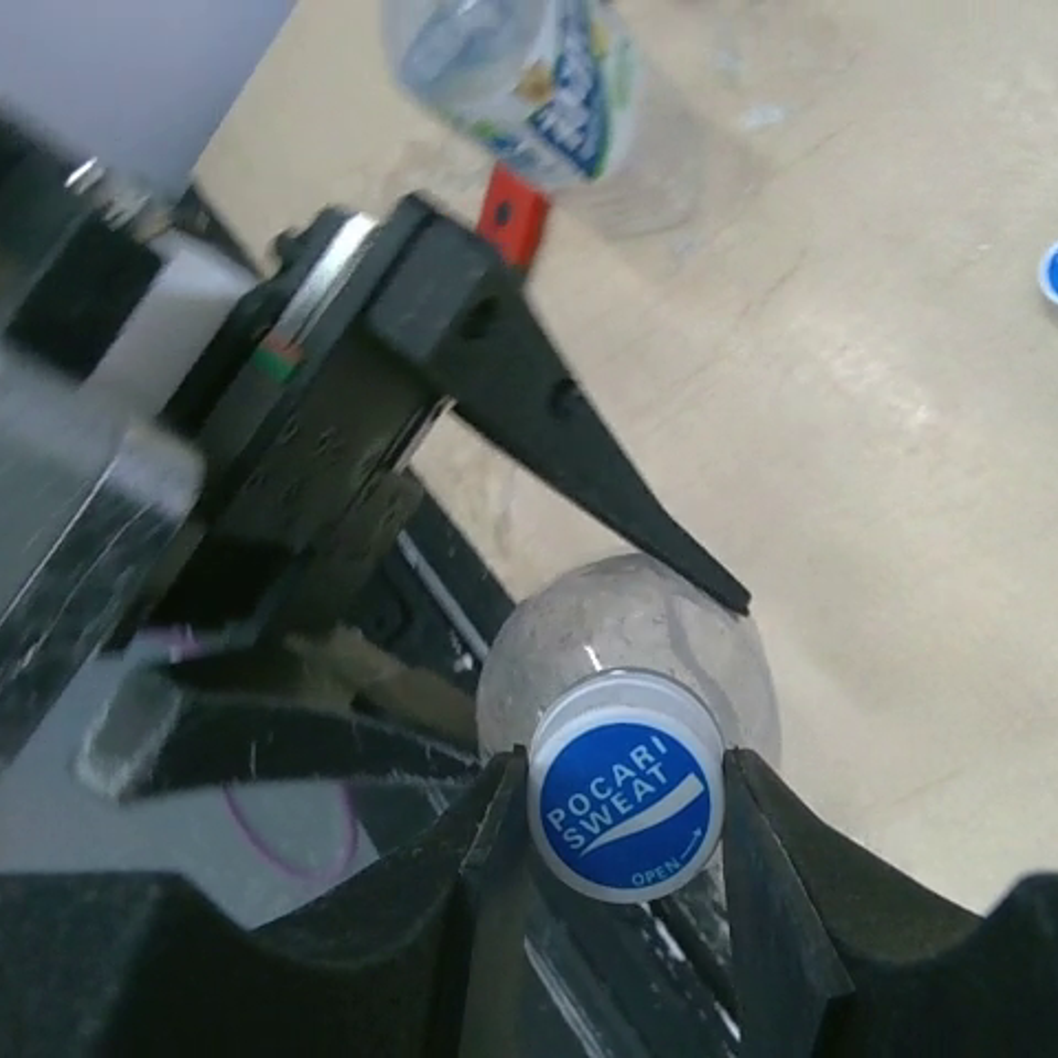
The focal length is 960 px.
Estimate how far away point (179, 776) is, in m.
0.152
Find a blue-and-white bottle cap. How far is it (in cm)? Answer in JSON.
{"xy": [629, 739], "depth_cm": 13.6}
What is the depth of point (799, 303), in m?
0.424
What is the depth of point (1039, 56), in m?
0.384
